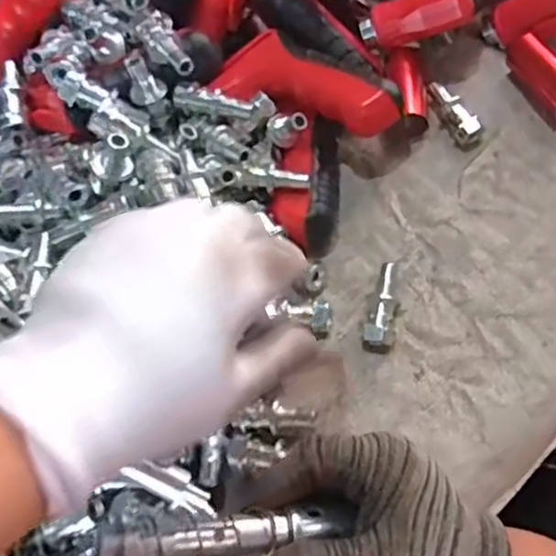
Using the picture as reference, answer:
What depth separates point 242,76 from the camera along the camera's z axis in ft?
1.393

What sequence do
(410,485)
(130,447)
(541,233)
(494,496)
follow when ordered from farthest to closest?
1. (541,233)
2. (494,496)
3. (410,485)
4. (130,447)

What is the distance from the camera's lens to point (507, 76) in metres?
0.433

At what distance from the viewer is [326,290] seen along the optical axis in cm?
41.5

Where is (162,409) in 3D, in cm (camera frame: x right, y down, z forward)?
(-3.8, 4.5, 22.6)

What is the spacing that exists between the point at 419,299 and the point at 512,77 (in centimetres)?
18.2

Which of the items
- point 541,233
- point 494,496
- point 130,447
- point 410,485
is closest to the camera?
point 130,447

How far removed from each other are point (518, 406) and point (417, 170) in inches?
6.82

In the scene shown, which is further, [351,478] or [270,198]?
[270,198]

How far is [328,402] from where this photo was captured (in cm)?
38.5

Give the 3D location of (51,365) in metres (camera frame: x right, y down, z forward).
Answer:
(-0.072, 0.029, 0.221)

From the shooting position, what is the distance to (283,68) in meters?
0.414

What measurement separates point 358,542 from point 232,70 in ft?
1.006

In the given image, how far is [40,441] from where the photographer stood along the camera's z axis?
8.32 inches

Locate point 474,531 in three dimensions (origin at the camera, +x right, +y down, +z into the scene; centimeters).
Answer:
(9.6, 12.3, 29.6)

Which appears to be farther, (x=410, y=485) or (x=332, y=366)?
(x=332, y=366)

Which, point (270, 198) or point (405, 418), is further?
point (270, 198)

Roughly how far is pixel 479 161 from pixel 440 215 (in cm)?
5.3

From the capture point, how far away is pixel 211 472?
374 millimetres

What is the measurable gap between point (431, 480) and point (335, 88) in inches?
9.65

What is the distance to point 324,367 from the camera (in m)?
0.399

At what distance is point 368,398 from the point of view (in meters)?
0.381

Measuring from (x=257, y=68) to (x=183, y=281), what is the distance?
9.30 inches
